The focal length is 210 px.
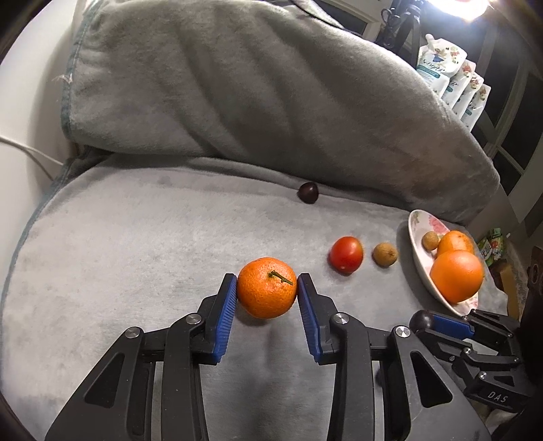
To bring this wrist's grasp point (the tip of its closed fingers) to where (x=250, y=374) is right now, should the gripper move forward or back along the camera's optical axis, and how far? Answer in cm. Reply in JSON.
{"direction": "back", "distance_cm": 2.4}

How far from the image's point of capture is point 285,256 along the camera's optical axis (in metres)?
0.177

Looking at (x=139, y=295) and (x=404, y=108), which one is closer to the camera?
(x=139, y=295)

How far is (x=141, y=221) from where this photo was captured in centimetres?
15.6

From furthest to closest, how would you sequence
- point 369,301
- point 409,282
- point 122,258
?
point 409,282
point 369,301
point 122,258

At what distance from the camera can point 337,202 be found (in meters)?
0.253

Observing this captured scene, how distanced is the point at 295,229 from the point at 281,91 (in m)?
0.133

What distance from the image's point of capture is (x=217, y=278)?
0.146 meters

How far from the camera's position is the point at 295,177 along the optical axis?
9.89 inches

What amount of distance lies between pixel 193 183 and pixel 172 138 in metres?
0.054

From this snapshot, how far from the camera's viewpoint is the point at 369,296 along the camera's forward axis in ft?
0.561

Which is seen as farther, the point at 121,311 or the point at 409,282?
the point at 409,282

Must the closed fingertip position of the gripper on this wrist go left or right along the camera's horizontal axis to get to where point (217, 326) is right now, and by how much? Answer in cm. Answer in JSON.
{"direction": "left", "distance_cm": 2.0}

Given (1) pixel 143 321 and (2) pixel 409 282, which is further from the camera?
(2) pixel 409 282

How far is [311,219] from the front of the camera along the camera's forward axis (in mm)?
217

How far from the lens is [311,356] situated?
0.124 m

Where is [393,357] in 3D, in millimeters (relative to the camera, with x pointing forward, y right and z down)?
(56, 47, 50)

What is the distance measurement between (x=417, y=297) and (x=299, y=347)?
161 millimetres

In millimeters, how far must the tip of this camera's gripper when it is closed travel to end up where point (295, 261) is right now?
51

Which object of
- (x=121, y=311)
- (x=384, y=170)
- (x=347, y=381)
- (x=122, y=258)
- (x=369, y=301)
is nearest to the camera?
(x=347, y=381)

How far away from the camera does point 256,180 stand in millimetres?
234

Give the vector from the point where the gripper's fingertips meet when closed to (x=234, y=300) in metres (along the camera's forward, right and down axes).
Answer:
(-0.019, -0.018, 0.007)

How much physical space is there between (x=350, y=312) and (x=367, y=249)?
0.274 feet

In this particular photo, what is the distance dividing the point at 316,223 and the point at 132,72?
24.7 centimetres

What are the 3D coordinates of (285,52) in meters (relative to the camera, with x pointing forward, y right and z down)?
(0.135, 0.015, -0.150)

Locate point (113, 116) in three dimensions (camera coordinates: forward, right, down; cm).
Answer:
(13.8, -14.7, -10.4)

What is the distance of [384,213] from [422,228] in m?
0.071
